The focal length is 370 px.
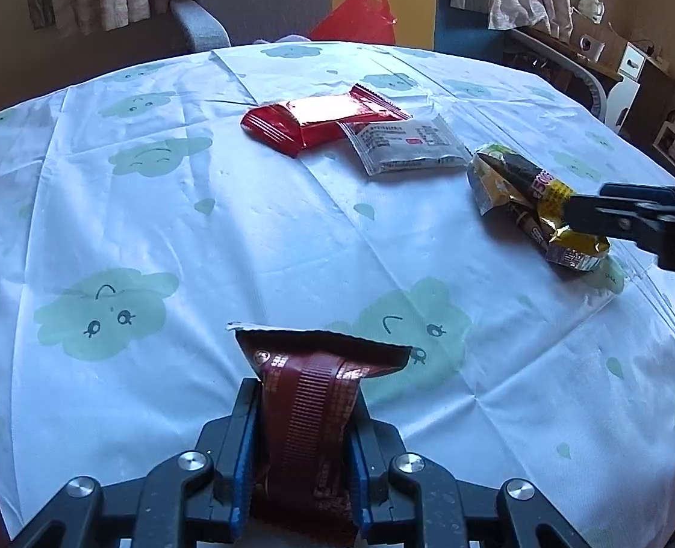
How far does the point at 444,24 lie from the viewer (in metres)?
1.026

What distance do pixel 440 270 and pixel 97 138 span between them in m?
0.254

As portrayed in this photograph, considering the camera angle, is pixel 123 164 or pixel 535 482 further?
pixel 123 164

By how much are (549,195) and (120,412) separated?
0.242 m

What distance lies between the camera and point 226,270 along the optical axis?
0.159m

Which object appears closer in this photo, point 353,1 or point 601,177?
point 601,177

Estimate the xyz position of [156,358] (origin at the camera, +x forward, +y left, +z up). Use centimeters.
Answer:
(12.5, 6.8, -3.2)

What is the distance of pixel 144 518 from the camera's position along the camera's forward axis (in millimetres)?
50

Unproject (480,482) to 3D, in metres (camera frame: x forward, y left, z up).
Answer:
(0.110, -0.053, -0.073)

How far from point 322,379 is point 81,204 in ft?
0.592

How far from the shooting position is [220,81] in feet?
0.973

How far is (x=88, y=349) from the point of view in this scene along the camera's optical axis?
0.396ft

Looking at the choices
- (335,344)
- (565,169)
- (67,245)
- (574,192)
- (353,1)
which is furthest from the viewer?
(353,1)

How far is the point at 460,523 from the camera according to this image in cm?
5.5

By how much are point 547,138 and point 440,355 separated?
12.58 inches

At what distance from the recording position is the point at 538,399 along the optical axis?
0.442 feet

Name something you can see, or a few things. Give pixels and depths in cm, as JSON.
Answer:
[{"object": "round table", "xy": [241, 237], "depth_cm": 17.3}, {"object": "dark red snack packet", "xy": [310, 411], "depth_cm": 8.8}]

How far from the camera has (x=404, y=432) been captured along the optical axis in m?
0.120
